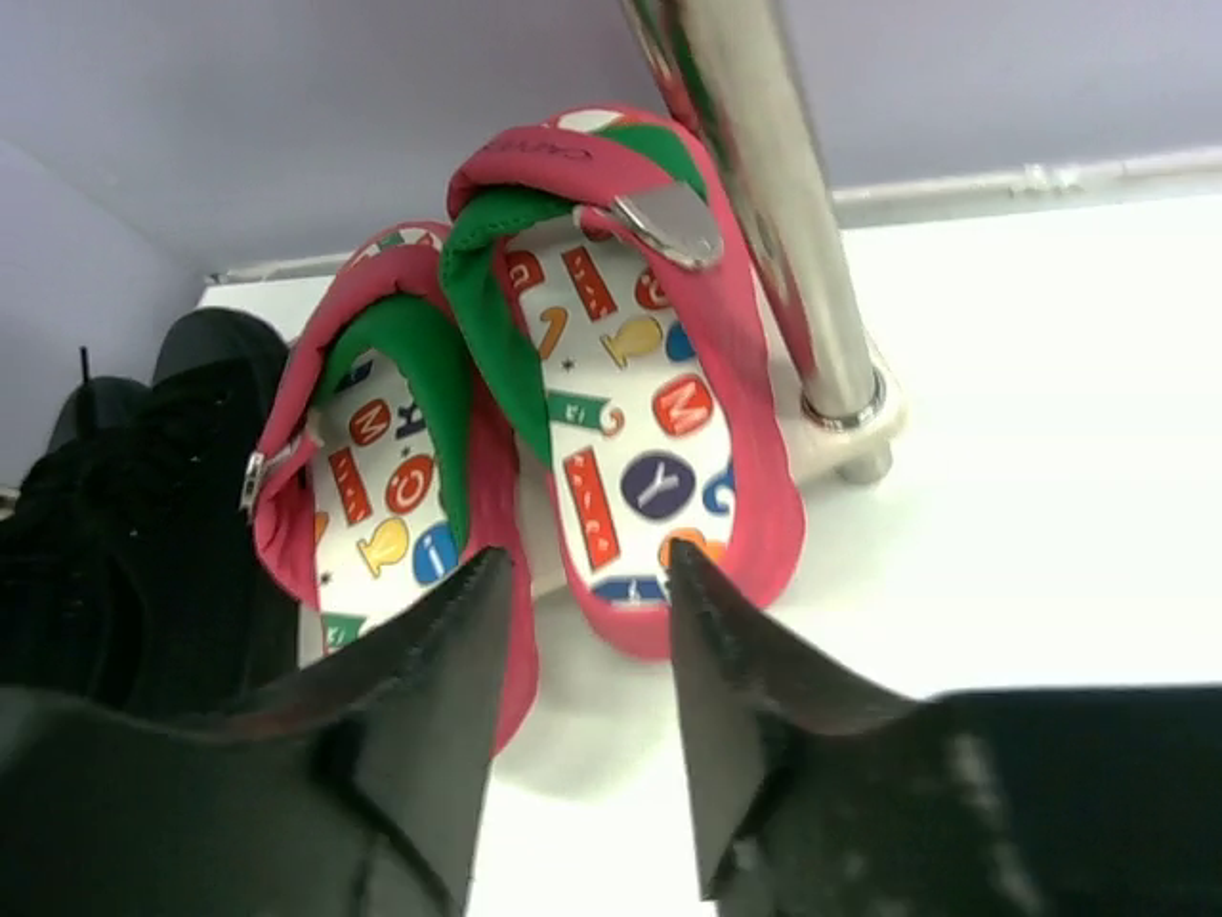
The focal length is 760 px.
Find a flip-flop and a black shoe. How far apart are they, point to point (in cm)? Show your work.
Flip-flop: at (600, 285), depth ~ 29.9 cm
Black shoe: at (142, 606), depth ~ 30.7 cm
Offset in the image plane ~ 22.9 cm
Depth offset = 30.7 - 29.9 = 0.8 cm
Distance = sqrt(offset in the image plane**2 + depth offset**2) = sqrt(22.9**2 + 0.8**2) = 22.9 cm
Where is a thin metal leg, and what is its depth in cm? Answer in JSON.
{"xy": [718, 58], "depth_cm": 13.9}
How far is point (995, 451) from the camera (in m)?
0.308
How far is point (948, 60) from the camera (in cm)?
31.9
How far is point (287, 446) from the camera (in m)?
0.280
